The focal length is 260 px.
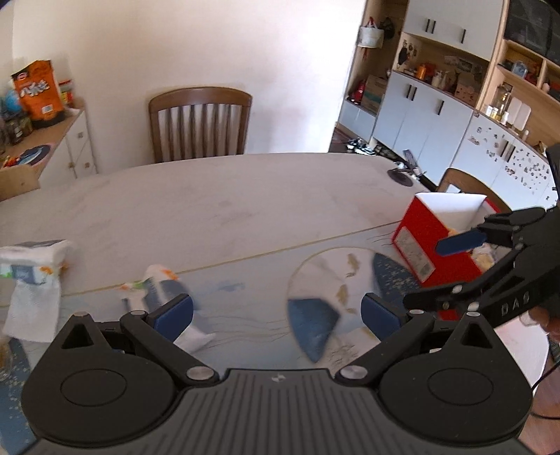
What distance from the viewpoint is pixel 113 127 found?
924 mm

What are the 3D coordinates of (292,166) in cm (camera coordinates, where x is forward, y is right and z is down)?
(60.6, 3.5, -15.8)

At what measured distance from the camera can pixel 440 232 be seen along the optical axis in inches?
13.79

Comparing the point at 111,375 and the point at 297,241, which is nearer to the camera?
the point at 111,375

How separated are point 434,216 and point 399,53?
2607 mm

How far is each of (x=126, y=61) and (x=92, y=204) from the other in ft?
2.523

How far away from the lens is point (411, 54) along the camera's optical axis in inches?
78.48

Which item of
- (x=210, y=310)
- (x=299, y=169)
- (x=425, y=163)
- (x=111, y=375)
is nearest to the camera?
(x=111, y=375)

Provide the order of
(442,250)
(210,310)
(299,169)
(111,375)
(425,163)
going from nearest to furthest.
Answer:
1. (111,375)
2. (442,250)
3. (210,310)
4. (299,169)
5. (425,163)

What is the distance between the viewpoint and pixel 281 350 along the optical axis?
0.288 m

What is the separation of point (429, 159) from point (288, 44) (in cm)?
171.9

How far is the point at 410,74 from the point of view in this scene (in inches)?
81.17

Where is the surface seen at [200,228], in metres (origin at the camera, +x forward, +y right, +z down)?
(0.412, -0.124, -0.009)

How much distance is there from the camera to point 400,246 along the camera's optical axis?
1.446 ft

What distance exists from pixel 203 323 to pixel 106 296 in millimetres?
148

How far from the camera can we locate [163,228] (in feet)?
1.309

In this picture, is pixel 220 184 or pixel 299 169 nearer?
pixel 220 184

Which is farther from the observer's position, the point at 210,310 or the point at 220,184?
the point at 220,184

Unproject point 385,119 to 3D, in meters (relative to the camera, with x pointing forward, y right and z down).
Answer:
(2.388, 1.120, -1.191)

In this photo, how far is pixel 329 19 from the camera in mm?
945

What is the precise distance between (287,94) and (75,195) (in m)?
1.089

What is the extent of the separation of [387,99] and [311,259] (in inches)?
101.97

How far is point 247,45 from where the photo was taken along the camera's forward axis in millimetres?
932
